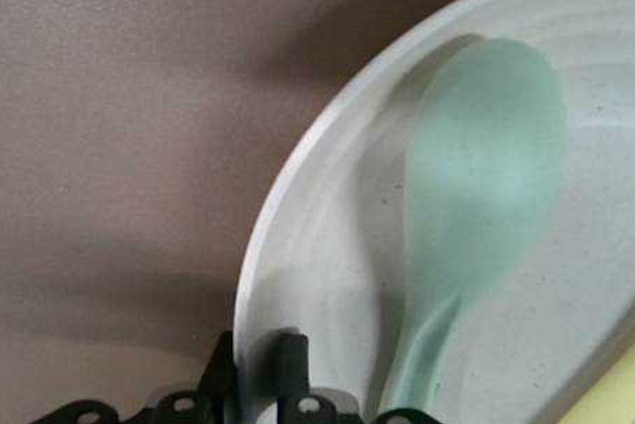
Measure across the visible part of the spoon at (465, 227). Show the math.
Actual size ~ 3.5 cm
Opposite edges: (403, 220), (535, 236)
Size in the image = sqrt((535 - 403)**2 + (236 - 220)**2) = 133 px
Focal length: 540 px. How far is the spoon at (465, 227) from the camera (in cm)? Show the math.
Distance from the camera = focal length * actual size / size in the image = 540 * 3.5 / 133 = 14.2 cm
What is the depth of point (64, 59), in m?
0.142
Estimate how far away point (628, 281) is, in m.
0.157
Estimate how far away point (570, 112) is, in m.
0.141
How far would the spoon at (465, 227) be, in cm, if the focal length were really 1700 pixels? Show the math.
Distance from the camera = focal length * actual size / size in the image = 1700 * 3.5 / 133 = 44.7 cm
